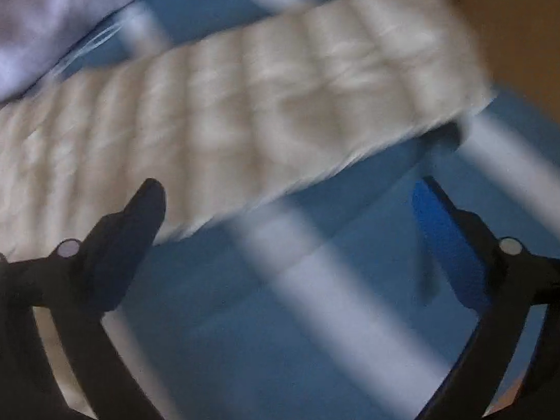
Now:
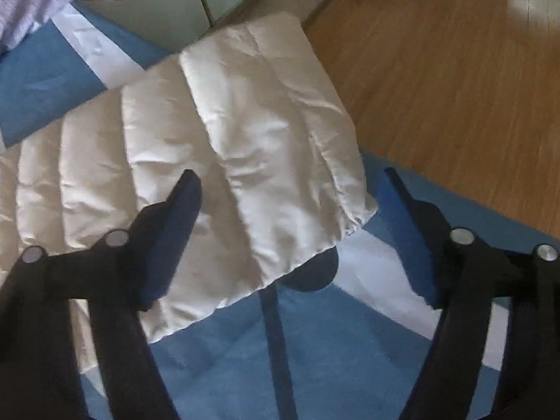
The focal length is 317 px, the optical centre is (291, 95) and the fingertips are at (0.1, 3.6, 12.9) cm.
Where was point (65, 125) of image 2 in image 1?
[257, 27]
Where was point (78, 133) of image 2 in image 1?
[271, 32]
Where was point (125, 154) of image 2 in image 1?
[317, 49]
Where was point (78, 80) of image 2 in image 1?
[245, 7]
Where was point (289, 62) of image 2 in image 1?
[439, 8]
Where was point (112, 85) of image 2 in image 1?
[287, 11]
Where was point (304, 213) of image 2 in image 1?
[460, 78]
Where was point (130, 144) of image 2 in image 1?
[323, 42]
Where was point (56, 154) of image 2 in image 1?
[246, 47]
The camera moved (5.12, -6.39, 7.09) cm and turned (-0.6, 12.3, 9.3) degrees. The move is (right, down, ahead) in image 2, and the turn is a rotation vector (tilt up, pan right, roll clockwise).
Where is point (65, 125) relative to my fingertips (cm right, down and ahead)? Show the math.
Same point in image 1: (257, 27)
Lens distortion: too large to triangulate
Depth ~ 15.3 cm
Right of the camera ~ -13.4 cm
Down from the camera ~ 1.8 cm
From the fingertips = (right, down, depth) - fingertips = (-13.4, 1.8, 15.3) - (0.1, 3.6, 12.9) = (-13.5, -1.8, 2.4) cm
Would closing now pinch that exact spot? no
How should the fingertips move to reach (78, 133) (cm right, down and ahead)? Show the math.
Same point in image 1: (271, 32)
Lens distortion: too large to triangulate
Depth ~ 14.5 cm
Right of the camera ~ -11.7 cm
Down from the camera ~ 2.1 cm
From the fingertips = (right, down, depth) - fingertips = (-11.7, 2.1, 14.5) - (0.1, 3.6, 12.9) = (-11.8, -1.5, 1.6) cm
Would closing now pinch that exact spot? no
